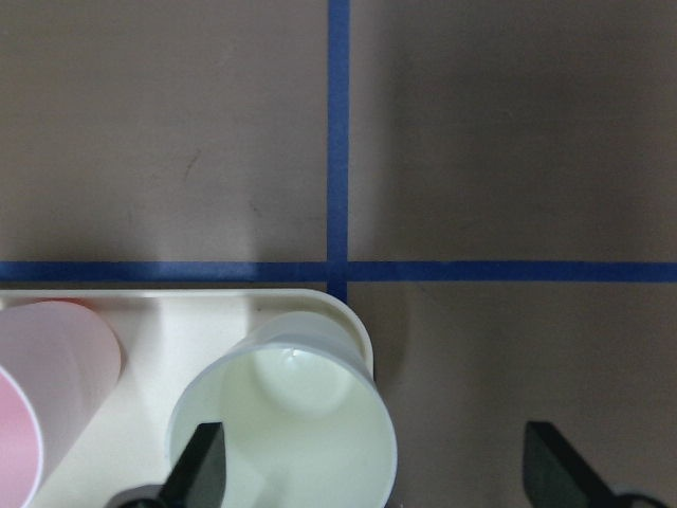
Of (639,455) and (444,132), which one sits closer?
(444,132)

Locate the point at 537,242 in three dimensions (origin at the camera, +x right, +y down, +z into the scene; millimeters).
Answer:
(94, -6, 233)

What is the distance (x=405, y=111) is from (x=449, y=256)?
71 millimetres

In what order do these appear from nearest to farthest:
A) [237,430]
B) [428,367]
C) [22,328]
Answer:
[22,328] < [237,430] < [428,367]

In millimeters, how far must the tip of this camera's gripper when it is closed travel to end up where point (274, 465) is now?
76

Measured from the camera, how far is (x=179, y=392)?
24.3 centimetres

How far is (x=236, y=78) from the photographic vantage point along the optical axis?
223mm

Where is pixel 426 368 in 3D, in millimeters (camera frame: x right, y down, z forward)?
(42, 56, 243)

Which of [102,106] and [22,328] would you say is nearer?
[22,328]

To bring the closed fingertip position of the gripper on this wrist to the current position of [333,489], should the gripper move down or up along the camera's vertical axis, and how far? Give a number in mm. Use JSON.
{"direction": "down", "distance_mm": 36}

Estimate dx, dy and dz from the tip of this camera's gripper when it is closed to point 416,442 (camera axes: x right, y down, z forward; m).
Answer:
(0.026, 0.037, 0.089)

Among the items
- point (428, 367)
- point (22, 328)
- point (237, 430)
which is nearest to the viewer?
point (22, 328)

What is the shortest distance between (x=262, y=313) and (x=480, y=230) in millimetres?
111

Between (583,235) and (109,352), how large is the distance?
228mm

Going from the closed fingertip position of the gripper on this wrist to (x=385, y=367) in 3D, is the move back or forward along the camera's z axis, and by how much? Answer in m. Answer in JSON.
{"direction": "forward", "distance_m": 0.083}

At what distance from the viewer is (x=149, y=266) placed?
23.6 centimetres

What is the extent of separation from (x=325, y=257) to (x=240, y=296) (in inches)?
1.76

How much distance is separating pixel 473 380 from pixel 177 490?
169mm

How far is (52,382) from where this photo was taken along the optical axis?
0.573 feet

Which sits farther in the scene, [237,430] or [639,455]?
[639,455]

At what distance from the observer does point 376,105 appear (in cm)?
22.4

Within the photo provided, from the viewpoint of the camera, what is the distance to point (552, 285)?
23.6cm

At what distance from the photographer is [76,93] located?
0.224 metres

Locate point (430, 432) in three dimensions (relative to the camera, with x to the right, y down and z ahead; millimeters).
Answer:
(45, 89, 248)

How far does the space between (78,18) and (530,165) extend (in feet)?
0.707

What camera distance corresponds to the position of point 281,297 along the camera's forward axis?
23.3 cm

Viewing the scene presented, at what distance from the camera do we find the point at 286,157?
0.228 m
